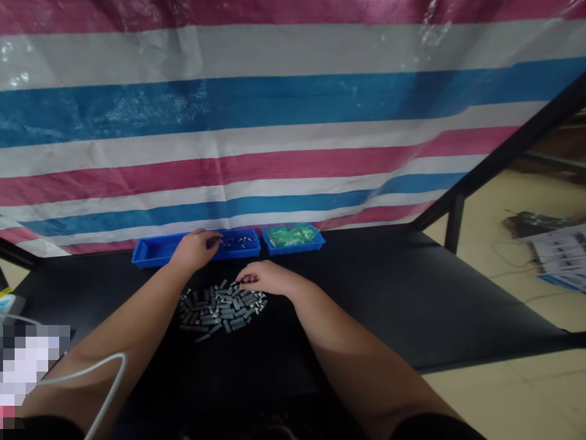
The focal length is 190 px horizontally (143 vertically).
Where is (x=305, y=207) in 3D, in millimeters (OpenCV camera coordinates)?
(27, -43, 505)

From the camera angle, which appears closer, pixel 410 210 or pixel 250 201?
pixel 250 201

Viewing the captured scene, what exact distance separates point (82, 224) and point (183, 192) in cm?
26.4

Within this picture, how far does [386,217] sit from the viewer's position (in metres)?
0.725

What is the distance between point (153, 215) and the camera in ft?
1.229

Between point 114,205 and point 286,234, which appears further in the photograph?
point 286,234

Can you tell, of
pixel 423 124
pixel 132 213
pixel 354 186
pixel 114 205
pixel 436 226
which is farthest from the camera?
pixel 436 226

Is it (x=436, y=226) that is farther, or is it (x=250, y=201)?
(x=436, y=226)

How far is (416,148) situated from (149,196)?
0.565 meters

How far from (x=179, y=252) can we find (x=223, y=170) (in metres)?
0.226

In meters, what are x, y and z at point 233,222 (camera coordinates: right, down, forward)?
(-0.156, 0.008, 0.490)

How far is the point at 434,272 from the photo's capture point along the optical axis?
2.503 ft

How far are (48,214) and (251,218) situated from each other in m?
0.439

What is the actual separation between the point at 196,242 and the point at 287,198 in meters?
0.247

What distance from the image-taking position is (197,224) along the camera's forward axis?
455 mm

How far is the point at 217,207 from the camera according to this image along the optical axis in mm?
422

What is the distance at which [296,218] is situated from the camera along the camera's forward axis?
21.44 inches

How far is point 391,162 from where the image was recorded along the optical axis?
18.24 inches

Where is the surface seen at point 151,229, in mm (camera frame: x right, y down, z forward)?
(-352, 31, 411)

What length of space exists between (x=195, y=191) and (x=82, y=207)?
0.768 ft

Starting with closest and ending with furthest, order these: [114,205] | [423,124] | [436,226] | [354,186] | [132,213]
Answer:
[114,205] → [132,213] → [423,124] → [354,186] → [436,226]

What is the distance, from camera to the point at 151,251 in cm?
43.9

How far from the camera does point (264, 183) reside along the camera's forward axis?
1.341 feet
